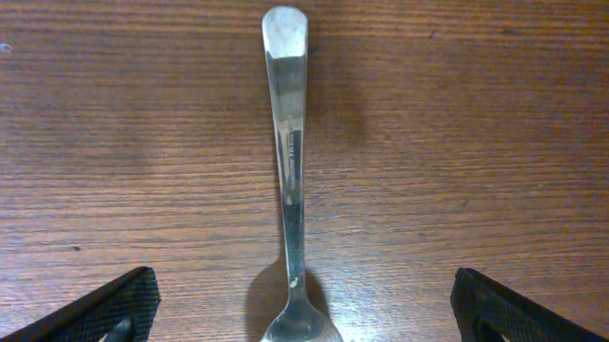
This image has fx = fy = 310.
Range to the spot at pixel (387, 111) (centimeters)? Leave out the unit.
14.2
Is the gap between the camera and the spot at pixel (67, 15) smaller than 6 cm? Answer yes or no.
No.
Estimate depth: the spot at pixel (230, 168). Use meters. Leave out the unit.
0.136
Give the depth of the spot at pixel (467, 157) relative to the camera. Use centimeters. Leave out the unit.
15.0
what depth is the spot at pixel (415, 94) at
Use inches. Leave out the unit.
5.6
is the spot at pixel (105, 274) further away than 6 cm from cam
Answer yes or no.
Yes.
